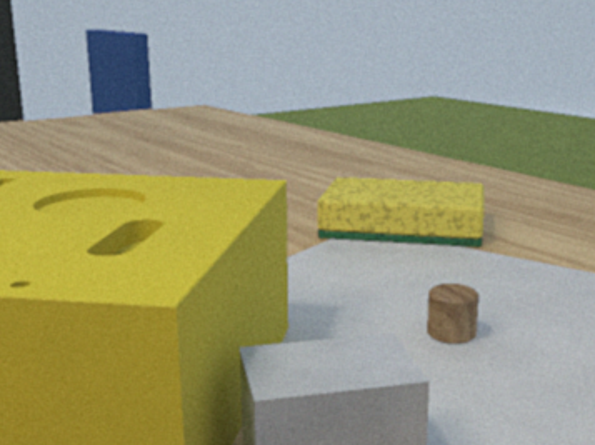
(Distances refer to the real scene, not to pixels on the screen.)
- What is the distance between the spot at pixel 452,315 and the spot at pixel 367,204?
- roughly 16.8 cm
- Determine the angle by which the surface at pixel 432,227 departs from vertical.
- roughly 3 degrees
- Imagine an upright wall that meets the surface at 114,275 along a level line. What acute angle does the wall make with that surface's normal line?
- roughly 0 degrees
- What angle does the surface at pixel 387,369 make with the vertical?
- roughly 90 degrees
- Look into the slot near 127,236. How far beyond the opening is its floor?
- roughly 0.9 cm
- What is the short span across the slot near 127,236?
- roughly 1.6 cm
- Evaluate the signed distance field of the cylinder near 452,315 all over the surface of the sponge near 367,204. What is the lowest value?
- roughly 13.1 cm
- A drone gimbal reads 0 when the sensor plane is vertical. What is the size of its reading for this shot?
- roughly 16 degrees
